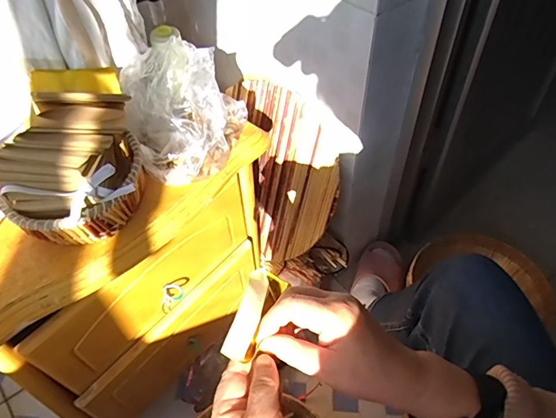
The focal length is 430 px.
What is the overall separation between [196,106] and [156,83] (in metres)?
0.062

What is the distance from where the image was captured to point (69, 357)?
0.581m

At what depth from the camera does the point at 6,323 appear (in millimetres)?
468

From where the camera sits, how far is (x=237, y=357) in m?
0.351

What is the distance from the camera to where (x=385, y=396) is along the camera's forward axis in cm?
33.3

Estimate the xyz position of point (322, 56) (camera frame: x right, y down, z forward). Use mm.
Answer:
(75, -255, 725)

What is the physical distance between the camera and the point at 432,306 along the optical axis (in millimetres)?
556

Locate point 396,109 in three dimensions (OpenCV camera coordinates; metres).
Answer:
(0.220, -0.185, 0.806)

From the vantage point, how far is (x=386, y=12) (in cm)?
64.0

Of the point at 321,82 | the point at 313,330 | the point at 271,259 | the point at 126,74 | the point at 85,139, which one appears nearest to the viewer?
the point at 313,330

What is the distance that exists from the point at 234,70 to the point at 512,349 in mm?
781

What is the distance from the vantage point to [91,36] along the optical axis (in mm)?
556

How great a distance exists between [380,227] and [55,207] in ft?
2.420

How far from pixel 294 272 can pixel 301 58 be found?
1.456 ft

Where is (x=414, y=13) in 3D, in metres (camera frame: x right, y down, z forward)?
(0.208, -0.297, 0.659)

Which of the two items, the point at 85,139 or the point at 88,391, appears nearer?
the point at 85,139

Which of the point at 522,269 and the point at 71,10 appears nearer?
the point at 71,10

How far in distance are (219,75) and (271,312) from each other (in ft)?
2.662

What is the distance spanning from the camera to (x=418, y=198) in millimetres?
1057

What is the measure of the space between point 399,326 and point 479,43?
530 millimetres

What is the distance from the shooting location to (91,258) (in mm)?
508

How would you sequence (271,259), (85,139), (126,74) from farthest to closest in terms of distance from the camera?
(271,259) > (126,74) > (85,139)

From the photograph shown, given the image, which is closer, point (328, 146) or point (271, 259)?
point (328, 146)
